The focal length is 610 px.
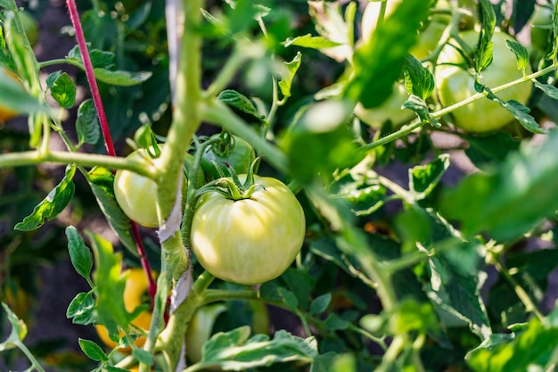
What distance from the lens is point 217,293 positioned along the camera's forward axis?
17.7 inches

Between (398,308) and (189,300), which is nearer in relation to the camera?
(398,308)

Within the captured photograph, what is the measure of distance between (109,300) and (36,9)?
68cm

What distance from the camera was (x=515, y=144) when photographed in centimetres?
55

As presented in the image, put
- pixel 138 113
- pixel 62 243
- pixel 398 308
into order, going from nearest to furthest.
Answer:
pixel 398 308, pixel 138 113, pixel 62 243

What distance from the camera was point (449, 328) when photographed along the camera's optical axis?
706 mm

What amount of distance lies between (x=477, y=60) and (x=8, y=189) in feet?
3.04

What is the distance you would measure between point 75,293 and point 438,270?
82cm

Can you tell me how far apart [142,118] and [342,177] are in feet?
1.14

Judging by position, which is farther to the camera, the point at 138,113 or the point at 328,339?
the point at 138,113

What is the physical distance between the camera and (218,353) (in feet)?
0.98

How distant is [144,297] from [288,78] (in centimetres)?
31

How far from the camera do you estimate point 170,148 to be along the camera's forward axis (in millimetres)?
266

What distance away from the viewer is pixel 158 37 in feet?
2.85

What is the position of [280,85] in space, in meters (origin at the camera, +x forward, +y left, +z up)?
(0.41, 0.00, 0.07)

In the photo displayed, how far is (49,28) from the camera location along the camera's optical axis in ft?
3.63

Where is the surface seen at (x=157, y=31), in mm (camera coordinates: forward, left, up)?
(861, 170, 216)

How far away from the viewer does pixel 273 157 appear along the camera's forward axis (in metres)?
0.20

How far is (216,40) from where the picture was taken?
2.93ft

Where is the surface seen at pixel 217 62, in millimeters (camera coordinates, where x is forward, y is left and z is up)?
(926, 93, 187)

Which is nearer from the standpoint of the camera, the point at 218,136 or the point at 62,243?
the point at 218,136

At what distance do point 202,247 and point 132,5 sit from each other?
0.56 meters

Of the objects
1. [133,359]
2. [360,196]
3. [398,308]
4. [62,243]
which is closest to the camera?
[398,308]
